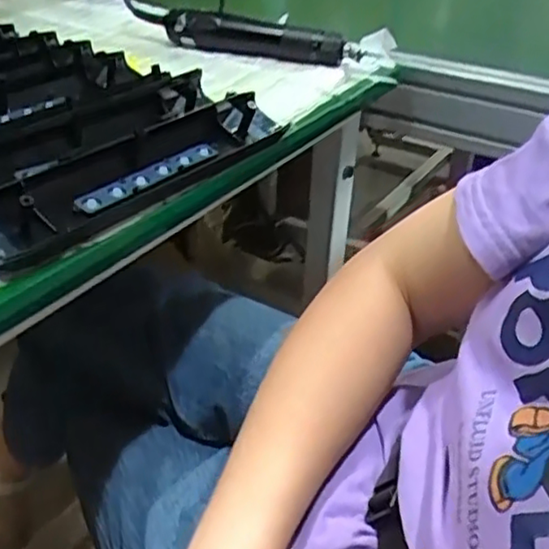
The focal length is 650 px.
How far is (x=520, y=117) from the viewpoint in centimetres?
78.5

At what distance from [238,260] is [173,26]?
759mm

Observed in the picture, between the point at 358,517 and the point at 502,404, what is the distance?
0.405ft

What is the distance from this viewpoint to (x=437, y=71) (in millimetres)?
708

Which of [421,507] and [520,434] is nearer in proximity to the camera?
[520,434]

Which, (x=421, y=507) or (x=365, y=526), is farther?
(x=365, y=526)

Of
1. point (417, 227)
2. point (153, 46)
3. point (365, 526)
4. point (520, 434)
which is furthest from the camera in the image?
point (153, 46)

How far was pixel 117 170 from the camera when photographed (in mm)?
458

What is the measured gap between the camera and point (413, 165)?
2130 millimetres

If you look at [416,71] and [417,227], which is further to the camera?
[416,71]

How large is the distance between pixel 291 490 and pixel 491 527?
127mm

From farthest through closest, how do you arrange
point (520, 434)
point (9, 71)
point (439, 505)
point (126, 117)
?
1. point (9, 71)
2. point (126, 117)
3. point (439, 505)
4. point (520, 434)

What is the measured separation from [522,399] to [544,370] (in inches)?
0.63

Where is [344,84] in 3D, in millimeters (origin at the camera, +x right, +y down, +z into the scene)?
(68, -183, 637)

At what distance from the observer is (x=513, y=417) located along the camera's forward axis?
0.27m

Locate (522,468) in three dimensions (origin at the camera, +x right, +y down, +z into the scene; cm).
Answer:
(9.1, 7.1, 24.2)

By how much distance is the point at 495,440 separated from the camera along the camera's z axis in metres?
0.26

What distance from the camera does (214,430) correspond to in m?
0.54

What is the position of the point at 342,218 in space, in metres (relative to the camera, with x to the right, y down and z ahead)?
(0.082, -0.067, 0.793)

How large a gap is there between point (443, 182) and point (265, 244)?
55.6 centimetres

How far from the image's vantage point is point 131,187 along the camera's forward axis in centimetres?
43.7

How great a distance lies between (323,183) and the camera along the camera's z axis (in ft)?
2.48

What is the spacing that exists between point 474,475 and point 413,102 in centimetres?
55.4
